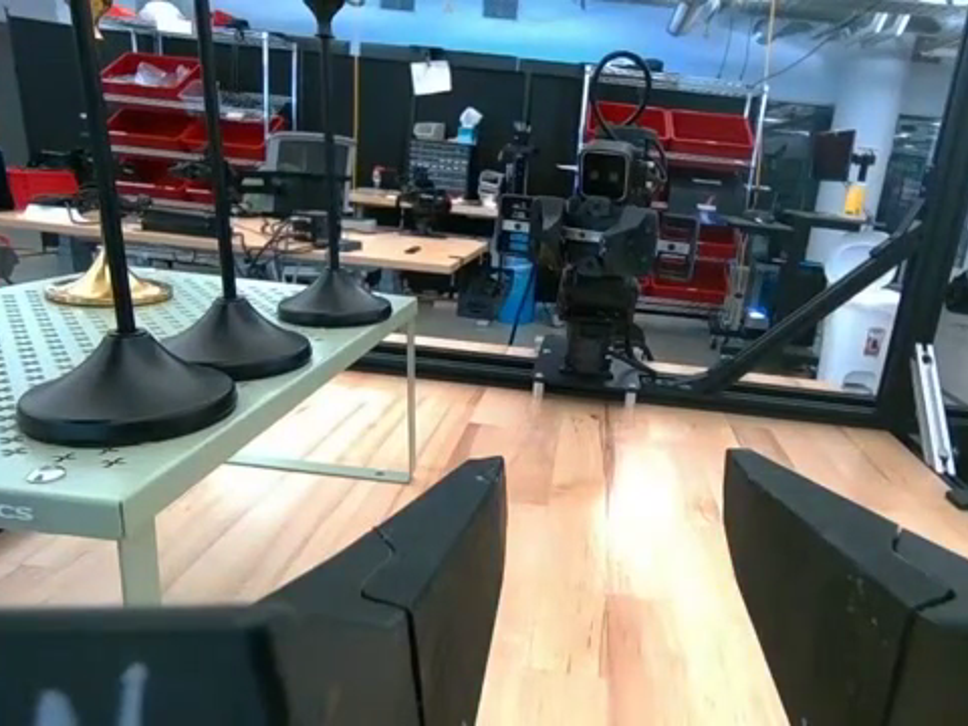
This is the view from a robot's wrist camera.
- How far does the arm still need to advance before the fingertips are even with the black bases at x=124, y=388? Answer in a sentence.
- To be level with the black bases at x=124, y=388, the gripper must still advance 10.7 cm.
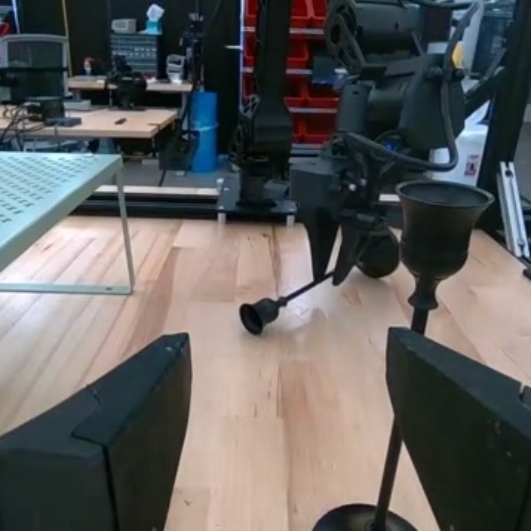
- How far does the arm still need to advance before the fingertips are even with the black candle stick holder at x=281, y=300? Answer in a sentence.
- To be level with the black candle stick holder at x=281, y=300, the gripper must still advance 32.8 cm.
